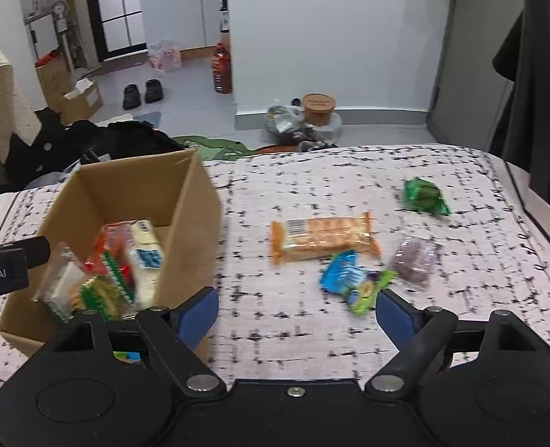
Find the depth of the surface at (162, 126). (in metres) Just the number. 1.44
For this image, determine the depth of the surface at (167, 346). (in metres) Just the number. 0.07
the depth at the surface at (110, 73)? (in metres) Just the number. 2.21
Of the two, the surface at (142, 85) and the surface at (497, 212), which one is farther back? surface at (142, 85)
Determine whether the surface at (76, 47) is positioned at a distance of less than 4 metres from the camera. yes
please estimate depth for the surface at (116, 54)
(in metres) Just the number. 2.47
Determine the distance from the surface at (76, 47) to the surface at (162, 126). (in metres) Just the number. 1.94
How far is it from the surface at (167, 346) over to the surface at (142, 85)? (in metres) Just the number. 2.23
